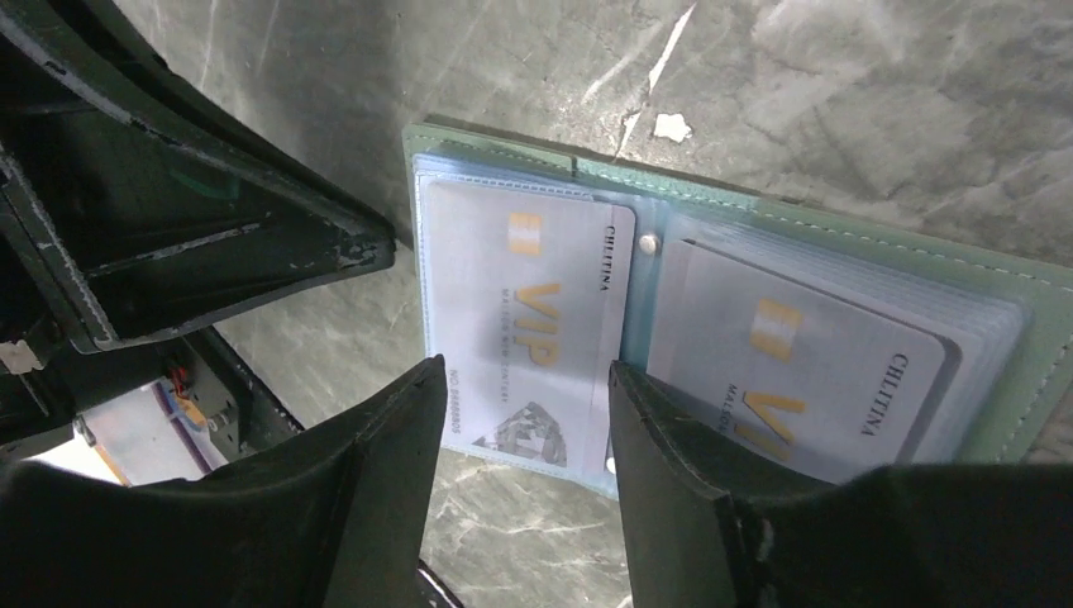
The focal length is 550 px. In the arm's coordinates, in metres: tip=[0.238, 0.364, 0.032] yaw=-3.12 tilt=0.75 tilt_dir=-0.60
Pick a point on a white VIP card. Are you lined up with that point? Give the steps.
White VIP card: pixel (527, 252)
Going straight down, the gripper lands at: (538, 361)
Gap right in the picture ≈ -0.003 m
Gap up in the picture ≈ 0.032 m
Picture right, in the arm's axes = (cos(yaw), sin(yaw)) = (cos(-3.12), sin(-3.12)) = (-1.000, -0.022)
Picture up, in the arm's axes = (-sin(yaw), cos(yaw)) = (0.022, -1.000)
Move = gap right · picture right + gap up · picture up = -0.003 · (-1.000, -0.022) + 0.032 · (0.022, -1.000) = (0.004, -0.032) m
Goal = tip + move = (0.238, 0.364) + (0.004, -0.032) = (0.242, 0.332) m
Distance to move = √(0.004² + (-0.032)²) = 0.032 m
Lined up (within 0.02 m)? 0.032 ≥ 0.02, so no
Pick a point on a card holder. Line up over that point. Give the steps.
Card holder: pixel (1007, 291)
Going straight down, the gripper lands at: (538, 361)
Gap right in the picture ≈ 0.092 m
Gap up in the picture ≈ 0.042 m
Picture right, in the arm's axes = (cos(yaw), sin(yaw)) = (cos(-3.12), sin(-3.12)) = (-1.000, -0.022)
Picture up, in the arm's axes = (-sin(yaw), cos(yaw)) = (0.022, -1.000)
Move = gap right · picture right + gap up · picture up = 0.092 · (-1.000, -0.022) + 0.042 · (0.022, -1.000) = (-0.091, -0.044) m
Goal = tip + move = (0.238, 0.364) + (-0.091, -0.044) = (0.147, 0.320) m
Distance to move = √((-0.091)² + (-0.044)²) = 0.101 m
Already lined up (within 0.02 m)? 0.101 ≥ 0.02, so no
